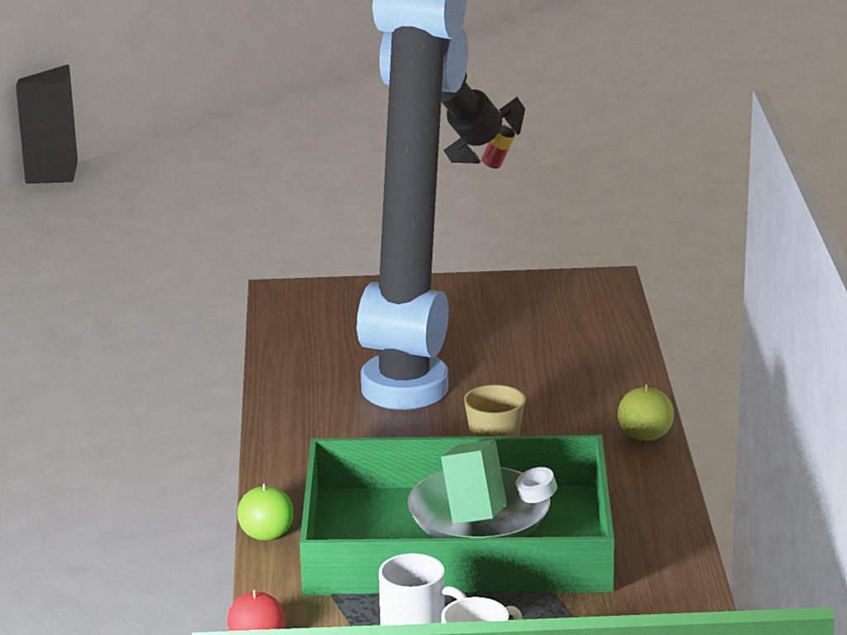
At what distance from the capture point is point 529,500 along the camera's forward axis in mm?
3070

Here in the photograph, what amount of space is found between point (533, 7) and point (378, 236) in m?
1.57

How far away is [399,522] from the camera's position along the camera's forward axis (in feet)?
10.25

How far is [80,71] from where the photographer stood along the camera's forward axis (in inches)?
229.60

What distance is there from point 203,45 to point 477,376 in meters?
2.76

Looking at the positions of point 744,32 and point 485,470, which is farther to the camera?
point 744,32

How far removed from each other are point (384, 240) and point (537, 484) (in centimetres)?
45.3

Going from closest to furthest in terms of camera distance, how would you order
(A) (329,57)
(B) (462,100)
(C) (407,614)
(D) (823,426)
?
(C) (407,614) < (D) (823,426) < (B) (462,100) < (A) (329,57)

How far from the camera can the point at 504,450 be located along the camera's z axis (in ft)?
10.41

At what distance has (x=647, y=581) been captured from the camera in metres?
2.99

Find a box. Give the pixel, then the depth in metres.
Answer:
(474, 481), 3.028 metres

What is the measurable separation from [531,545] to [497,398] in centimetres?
39.1

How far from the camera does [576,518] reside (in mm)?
3122

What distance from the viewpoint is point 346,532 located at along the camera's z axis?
310.3cm

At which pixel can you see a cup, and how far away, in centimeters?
(495, 410), 330.0 centimeters

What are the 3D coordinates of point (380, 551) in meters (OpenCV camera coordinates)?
(-0.052, 0.283, 2.948)

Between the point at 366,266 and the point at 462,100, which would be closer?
the point at 462,100

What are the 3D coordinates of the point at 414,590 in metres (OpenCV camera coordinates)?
(-0.010, 0.314, 2.798)

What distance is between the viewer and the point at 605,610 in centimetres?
293.4
